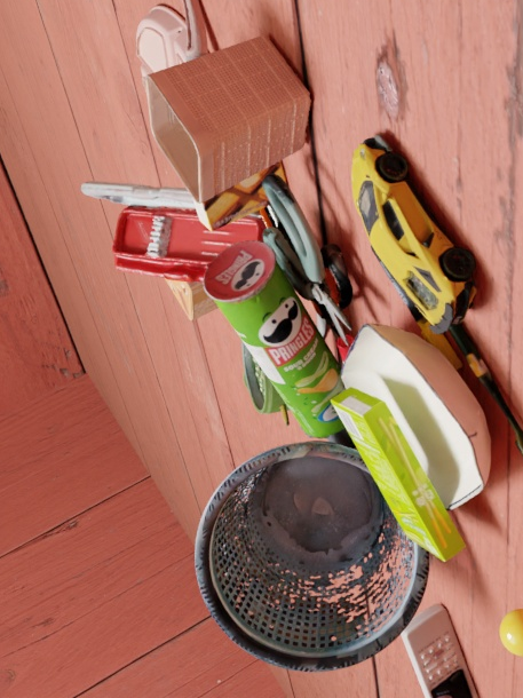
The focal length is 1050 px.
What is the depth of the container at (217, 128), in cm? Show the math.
Opposite edges: (158, 146), (296, 72)
Actual span across the line of sight ≈ 13.0 cm
Span in the image = √((296 − 158)² + (146 − 72)²) = 157 px
Depth = focal length × actual span ÷ span in the image = 1050 × 13.0 ÷ 157 = 86.9 cm
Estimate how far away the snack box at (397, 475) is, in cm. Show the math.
Opposite edges: (348, 388), (448, 560)
Actual span across the line of sight ≈ 17.7 cm
Span in the image = √((448 − 348)² + (560 − 388)²) = 199 px
Depth = focal length × actual span ÷ span in the image = 1050 × 17.7 ÷ 199 = 93.4 cm
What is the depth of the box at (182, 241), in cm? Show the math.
Opposite edges: (81, 188), (265, 228)
Actual span across the line of sight ≈ 19.9 cm
Span in the image = √((265 − 81)² + (228 − 188)²) = 188 px
Depth = focal length × actual span ÷ span in the image = 1050 × 19.9 ÷ 188 = 111.1 cm
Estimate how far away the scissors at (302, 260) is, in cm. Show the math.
Opposite edges: (262, 184), (351, 327)
Actual span across the line of sight ≈ 15.2 cm
Span in the image = √((351 − 262)² + (327 − 184)²) = 168 px
Depth = focal length × actual span ÷ span in the image = 1050 × 15.2 ÷ 168 = 95.0 cm
